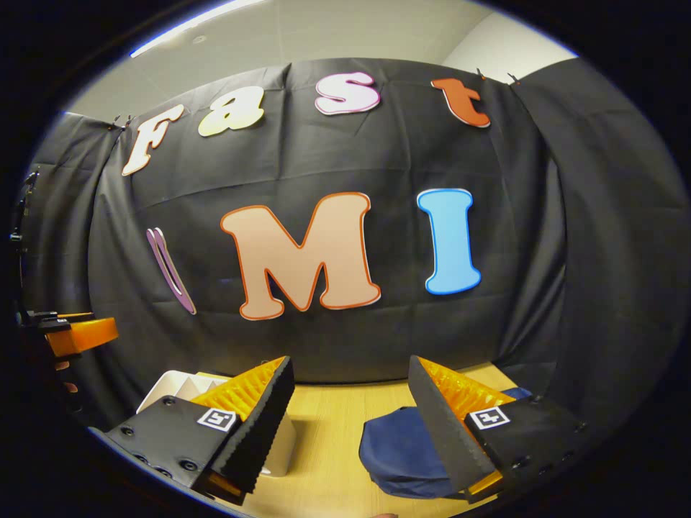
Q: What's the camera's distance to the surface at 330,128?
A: The distance between the lens and the surface at 330,128 is 55.0cm.
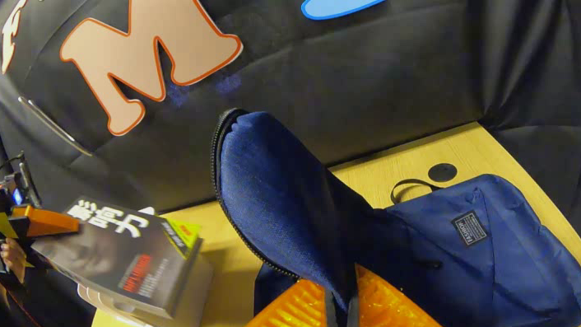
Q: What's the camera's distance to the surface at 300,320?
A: The distance between the lens and the surface at 300,320 is 8.7cm.
